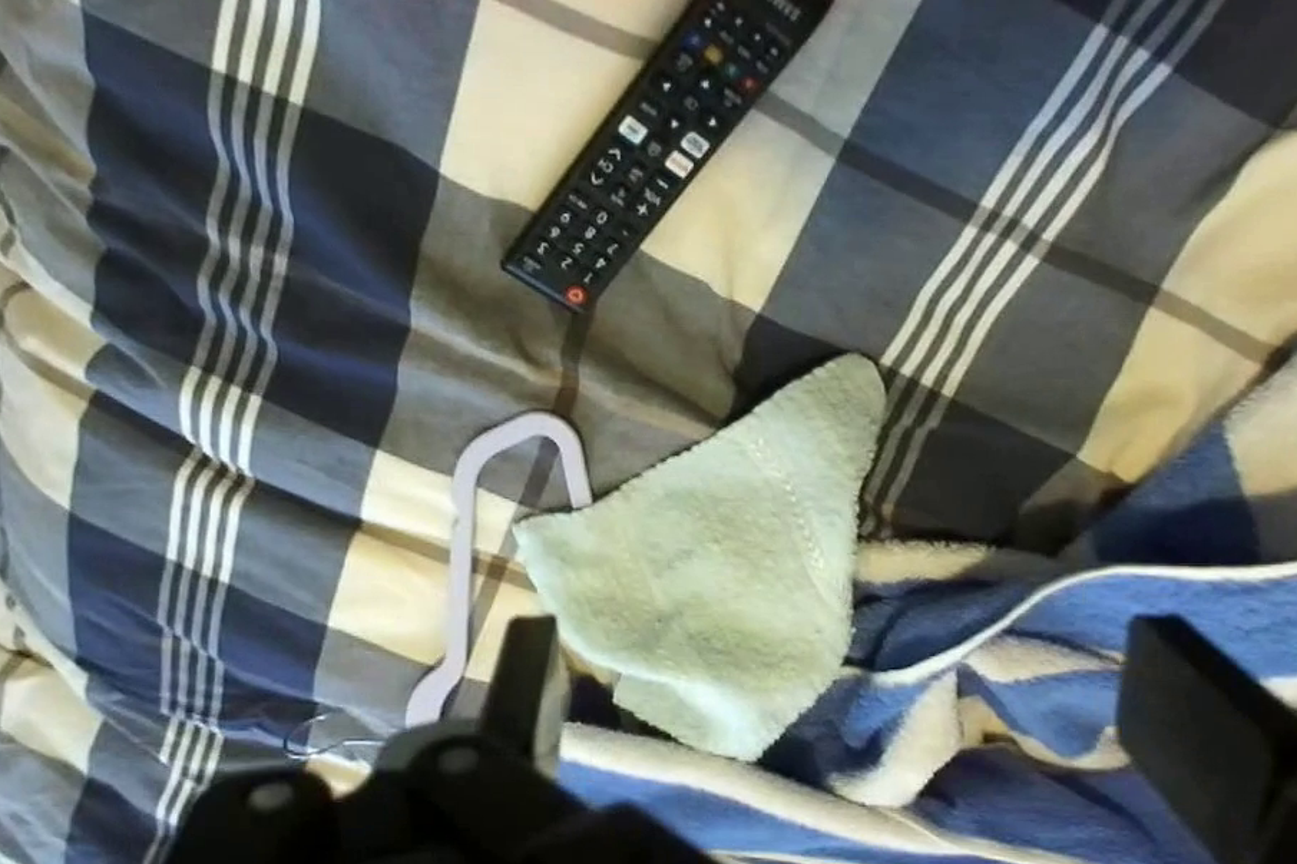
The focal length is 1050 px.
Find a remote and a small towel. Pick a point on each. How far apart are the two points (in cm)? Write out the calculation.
Remote: at (714, 66), depth ≈ 39.3 cm
Small towel: at (688, 575), depth ≈ 52.8 cm
Offset in the image plane ≈ 19.7 cm
Depth offset = 52.8 − 39.3 = 13.5 cm
Distance = √(offset in the image plane² + depth offset²) = √(19.7² + 13.5²) = 23.9 cm
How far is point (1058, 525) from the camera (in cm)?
50.0
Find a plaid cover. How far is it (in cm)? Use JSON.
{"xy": [1045, 198], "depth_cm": 42.3}
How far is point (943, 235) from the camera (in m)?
0.434
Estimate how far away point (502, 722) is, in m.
0.127
